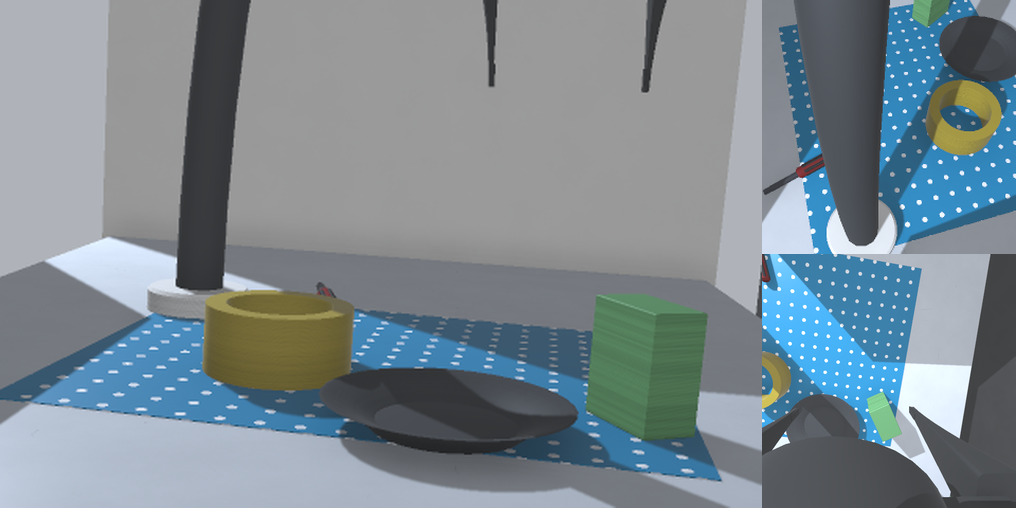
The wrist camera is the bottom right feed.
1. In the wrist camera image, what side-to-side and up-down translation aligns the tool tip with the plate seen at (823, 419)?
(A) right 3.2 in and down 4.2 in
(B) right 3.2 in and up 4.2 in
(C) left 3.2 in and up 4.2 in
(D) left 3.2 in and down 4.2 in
D
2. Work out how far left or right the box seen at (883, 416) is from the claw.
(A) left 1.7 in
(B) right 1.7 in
B
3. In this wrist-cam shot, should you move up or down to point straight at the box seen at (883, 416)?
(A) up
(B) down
B
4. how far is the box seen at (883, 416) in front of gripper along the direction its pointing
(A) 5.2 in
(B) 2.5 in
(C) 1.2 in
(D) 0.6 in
A
